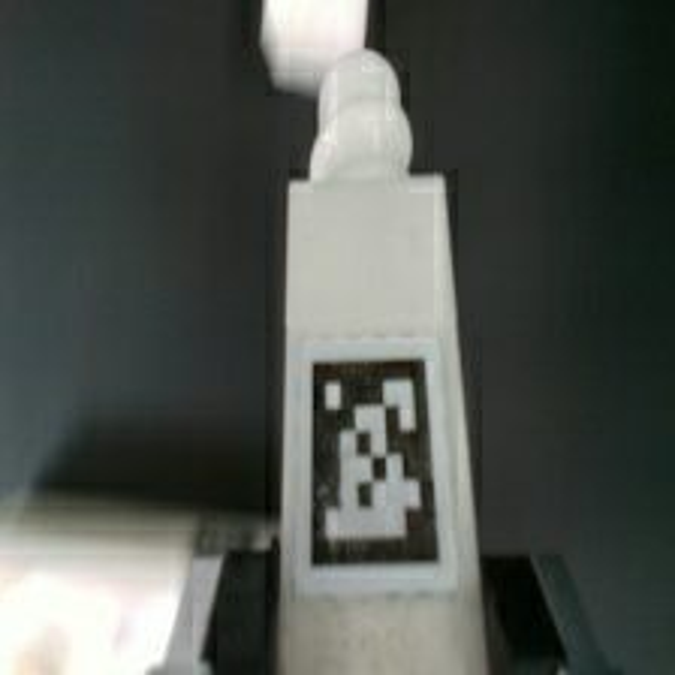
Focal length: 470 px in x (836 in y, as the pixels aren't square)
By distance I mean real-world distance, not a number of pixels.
distance point (197,43) to point (206,67): 0.6 cm
estimated 3D distance, point (158,143) to point (37,492): 9.1 cm
point (477,125) depth value: 18.3 cm
